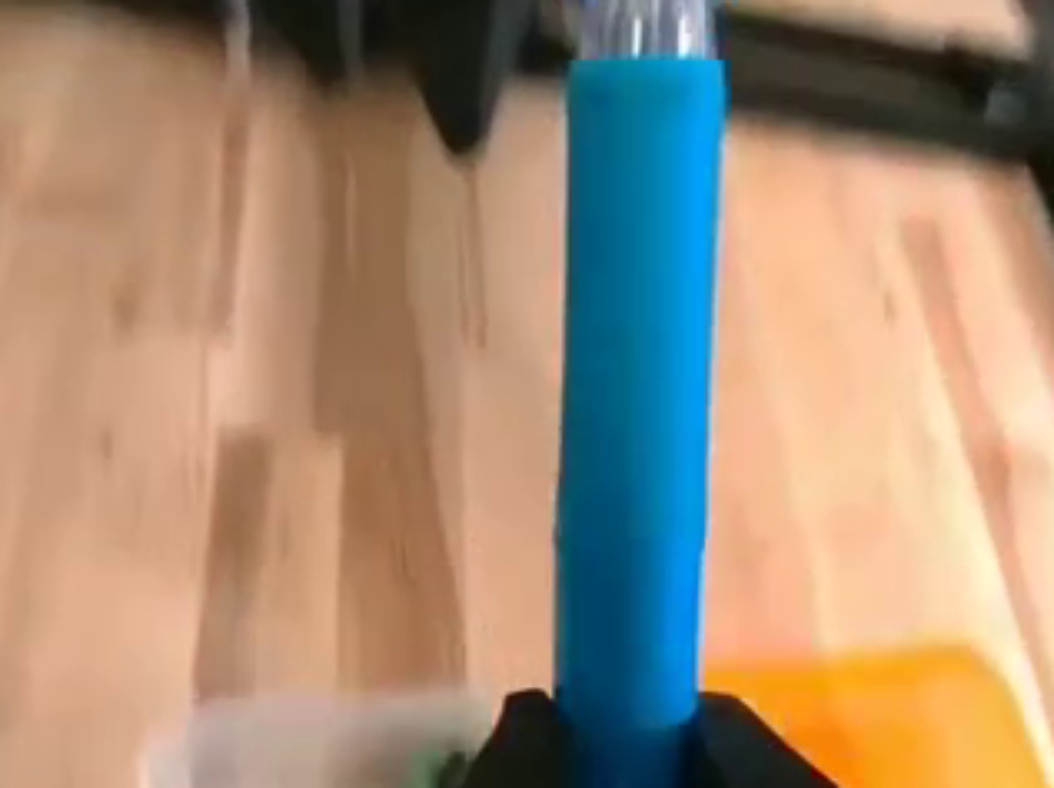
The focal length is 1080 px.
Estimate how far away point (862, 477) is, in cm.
44.5
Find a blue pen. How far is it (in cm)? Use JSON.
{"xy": [643, 84], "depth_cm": 8.5}
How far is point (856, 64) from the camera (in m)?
0.580
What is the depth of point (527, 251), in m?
0.465
